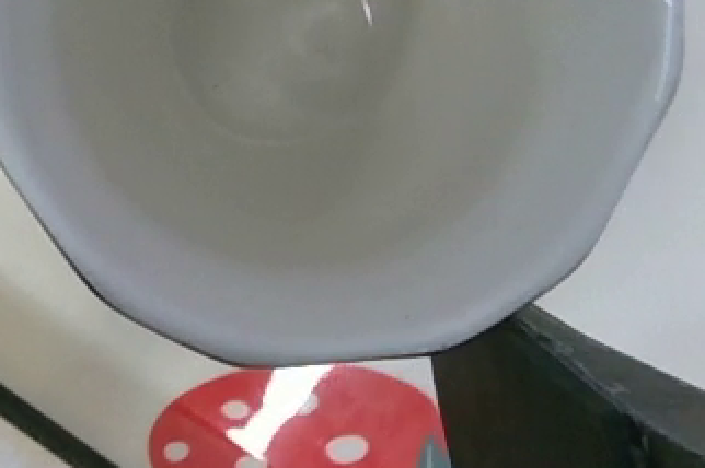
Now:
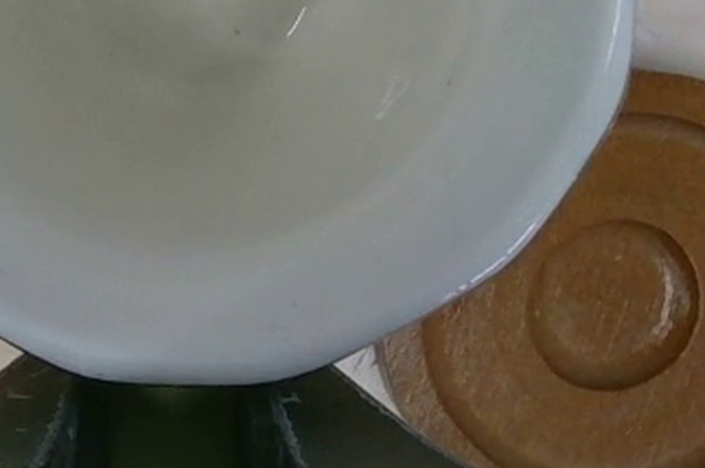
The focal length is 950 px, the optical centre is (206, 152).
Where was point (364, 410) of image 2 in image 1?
on the gripper
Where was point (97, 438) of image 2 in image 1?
on the gripper
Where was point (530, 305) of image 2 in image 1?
out of view
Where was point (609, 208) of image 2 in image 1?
out of view
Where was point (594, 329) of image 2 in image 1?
out of view
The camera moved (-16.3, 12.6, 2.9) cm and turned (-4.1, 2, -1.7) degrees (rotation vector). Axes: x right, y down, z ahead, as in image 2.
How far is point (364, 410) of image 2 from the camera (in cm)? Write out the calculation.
Match in image 1: it moves with the camera, so can't triangulate
Depth by eye ≈ 9.0 cm
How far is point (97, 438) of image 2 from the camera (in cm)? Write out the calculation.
Match in image 1: it moves with the camera, so can't triangulate
Depth by eye ≈ 8.2 cm
